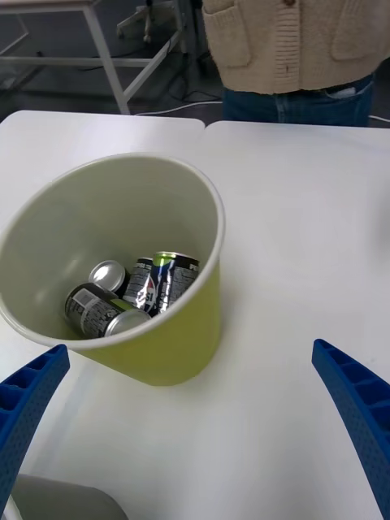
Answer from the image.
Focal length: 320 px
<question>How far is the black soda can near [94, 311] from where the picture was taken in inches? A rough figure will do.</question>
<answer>13</answer>
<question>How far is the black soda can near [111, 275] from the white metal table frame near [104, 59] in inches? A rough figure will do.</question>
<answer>75</answer>
